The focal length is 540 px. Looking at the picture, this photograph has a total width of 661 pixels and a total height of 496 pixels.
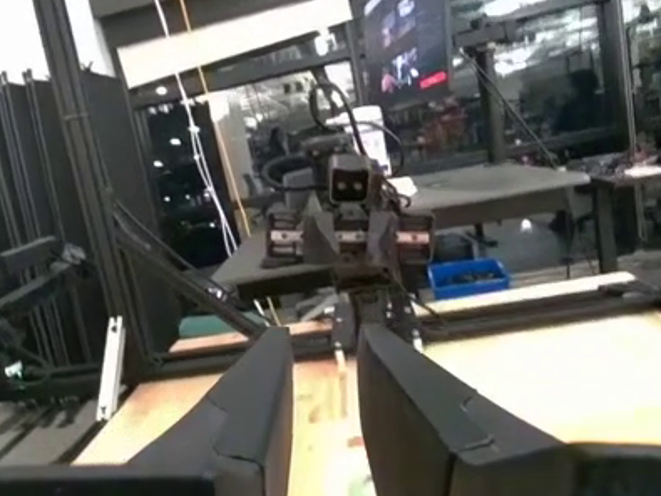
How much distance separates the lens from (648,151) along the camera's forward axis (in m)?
2.587

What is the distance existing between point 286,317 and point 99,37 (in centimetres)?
336.0

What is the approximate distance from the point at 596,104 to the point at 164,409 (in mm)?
3664

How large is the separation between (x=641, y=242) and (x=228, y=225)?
2617 millimetres

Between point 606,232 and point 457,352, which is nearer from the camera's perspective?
point 457,352

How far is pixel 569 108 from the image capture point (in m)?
3.637

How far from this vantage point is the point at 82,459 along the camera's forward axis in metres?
0.589

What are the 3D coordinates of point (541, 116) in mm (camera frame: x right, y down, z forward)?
(1341, -846, 3658)

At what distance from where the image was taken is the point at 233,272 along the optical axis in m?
1.195

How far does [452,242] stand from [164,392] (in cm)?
300.9

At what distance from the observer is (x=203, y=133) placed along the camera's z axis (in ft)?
11.856

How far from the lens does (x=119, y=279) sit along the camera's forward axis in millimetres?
763

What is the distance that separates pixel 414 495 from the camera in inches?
2.88

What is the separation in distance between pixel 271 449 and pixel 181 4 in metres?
3.879

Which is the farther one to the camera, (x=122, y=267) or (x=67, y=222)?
(x=67, y=222)

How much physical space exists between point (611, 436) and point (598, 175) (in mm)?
2196

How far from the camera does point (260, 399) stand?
0.233 feet

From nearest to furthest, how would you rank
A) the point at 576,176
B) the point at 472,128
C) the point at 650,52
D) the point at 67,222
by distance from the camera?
1. the point at 576,176
2. the point at 67,222
3. the point at 472,128
4. the point at 650,52

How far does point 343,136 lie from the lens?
661 mm

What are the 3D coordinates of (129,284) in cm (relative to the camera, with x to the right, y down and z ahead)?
(-29.7, 5.3, 77.1)

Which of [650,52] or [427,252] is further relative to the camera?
[650,52]

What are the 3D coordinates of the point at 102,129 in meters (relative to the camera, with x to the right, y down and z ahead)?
(-1.249, -0.647, 2.845)

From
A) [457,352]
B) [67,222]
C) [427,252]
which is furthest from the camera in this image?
[67,222]
